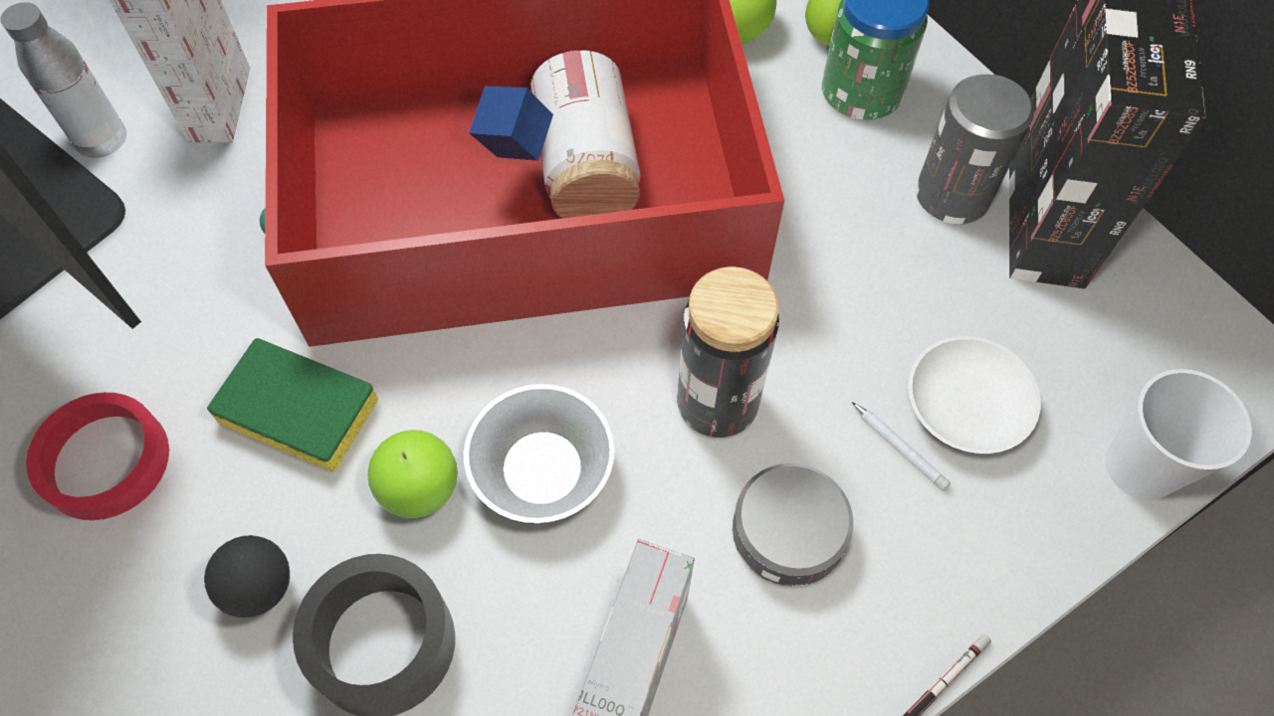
What depth would a depth sensor at the camera report for the bowl @ (974, 394)? -> The camera is 84.9 cm from the bowl @ (974, 394).
Measured side to side, is the bowl @ (974, 394) larger than 30 cm? -> no
Does the cube @ (512, 122) stretch wider than 4.1 cm? -> yes
Tell me how far into the scene the cube @ (512, 122) sits, measured from the camera. -> About 85.1 cm from the camera.
